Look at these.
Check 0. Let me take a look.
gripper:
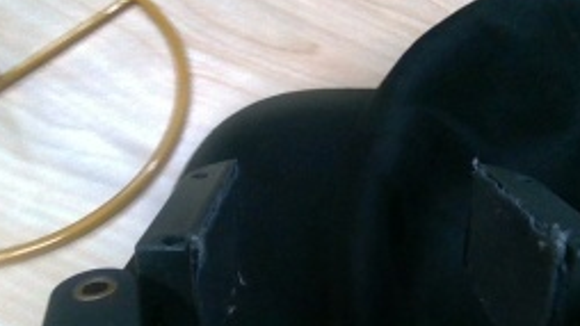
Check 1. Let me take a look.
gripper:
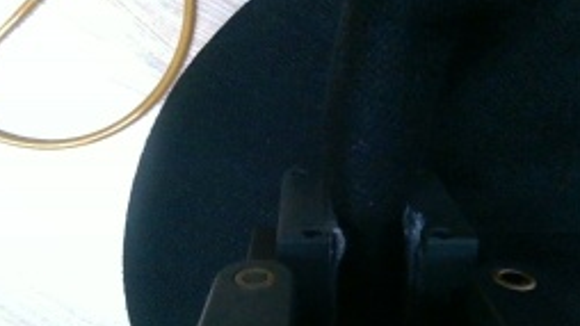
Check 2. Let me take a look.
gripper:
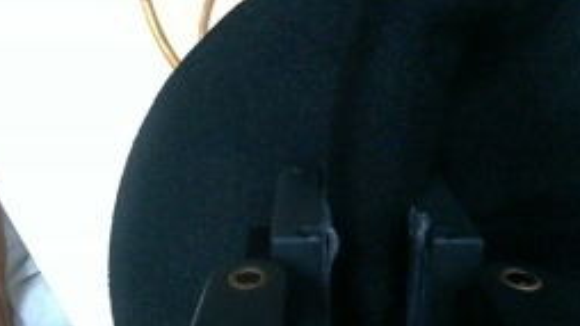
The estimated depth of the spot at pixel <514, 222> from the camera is 12.7 centimeters.
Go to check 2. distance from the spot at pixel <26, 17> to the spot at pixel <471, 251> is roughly 38.3 centimeters
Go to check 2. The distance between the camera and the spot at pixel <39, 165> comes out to 37.2 centimeters.
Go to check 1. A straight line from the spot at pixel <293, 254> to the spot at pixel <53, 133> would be 23.1 centimeters long.
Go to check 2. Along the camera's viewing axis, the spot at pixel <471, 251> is 7.6 centimeters out.
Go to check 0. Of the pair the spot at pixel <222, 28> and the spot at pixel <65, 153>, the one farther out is the spot at pixel <222, 28>.
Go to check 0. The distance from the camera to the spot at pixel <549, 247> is 7.1 centimeters.
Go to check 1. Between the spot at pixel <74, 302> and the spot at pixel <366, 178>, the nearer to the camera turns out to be the spot at pixel <366, 178>.
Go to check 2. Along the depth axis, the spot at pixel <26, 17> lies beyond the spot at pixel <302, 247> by 28.6 centimeters.
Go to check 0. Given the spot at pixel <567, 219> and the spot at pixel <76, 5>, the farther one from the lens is the spot at pixel <76, 5>.
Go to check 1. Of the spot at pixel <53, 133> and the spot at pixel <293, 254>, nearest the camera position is the spot at pixel <293, 254>.
